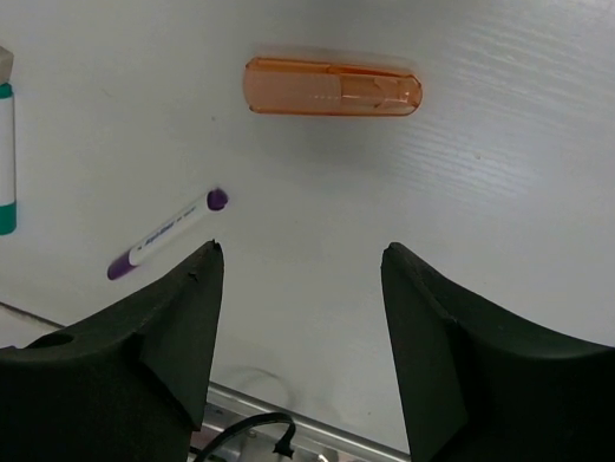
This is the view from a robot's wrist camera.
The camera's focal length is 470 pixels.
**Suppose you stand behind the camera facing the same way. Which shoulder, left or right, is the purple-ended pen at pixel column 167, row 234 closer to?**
Left

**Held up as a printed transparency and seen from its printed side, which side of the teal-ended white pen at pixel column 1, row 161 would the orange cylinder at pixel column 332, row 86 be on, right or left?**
Right

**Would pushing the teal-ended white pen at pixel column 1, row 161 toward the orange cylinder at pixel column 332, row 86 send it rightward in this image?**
Yes

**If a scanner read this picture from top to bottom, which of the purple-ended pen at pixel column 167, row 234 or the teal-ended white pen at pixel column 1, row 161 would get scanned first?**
The teal-ended white pen

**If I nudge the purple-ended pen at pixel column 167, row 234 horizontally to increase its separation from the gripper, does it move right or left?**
Left

